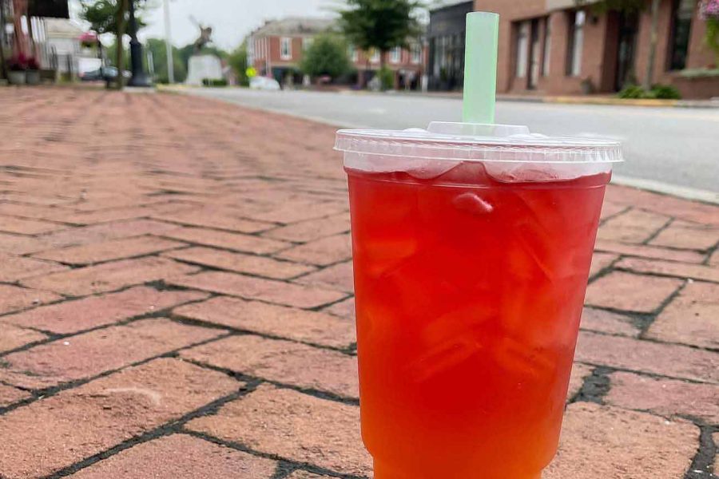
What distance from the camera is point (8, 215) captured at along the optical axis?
2732 millimetres

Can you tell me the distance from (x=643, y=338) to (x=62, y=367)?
4.51 ft

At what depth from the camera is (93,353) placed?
1464 mm

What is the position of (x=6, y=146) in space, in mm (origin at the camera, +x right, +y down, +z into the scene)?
(-2591, -684, 4707)

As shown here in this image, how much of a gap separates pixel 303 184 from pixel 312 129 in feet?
11.4

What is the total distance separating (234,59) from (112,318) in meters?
70.9

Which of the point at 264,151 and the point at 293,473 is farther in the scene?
the point at 264,151

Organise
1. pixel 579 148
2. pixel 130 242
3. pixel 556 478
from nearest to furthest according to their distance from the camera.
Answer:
1. pixel 579 148
2. pixel 556 478
3. pixel 130 242

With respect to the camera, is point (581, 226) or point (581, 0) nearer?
point (581, 226)

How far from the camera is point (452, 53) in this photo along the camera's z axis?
101 ft

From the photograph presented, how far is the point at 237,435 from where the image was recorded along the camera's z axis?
3.80ft

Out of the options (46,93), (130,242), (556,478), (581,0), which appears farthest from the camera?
(581,0)

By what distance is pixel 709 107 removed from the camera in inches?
513

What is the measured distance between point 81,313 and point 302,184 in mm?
2062

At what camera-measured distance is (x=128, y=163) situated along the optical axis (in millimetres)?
4203

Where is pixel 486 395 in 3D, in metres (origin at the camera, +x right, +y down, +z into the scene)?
(0.15, 0.19, 0.77)

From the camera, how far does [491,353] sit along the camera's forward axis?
2.46ft

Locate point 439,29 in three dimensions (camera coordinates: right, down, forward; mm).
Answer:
(4033, -10574, 32188)

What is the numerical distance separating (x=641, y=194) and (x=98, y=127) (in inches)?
205

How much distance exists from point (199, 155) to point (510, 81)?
879 inches

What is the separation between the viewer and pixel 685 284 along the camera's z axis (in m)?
1.99

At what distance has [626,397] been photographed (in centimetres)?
132

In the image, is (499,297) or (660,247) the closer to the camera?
(499,297)
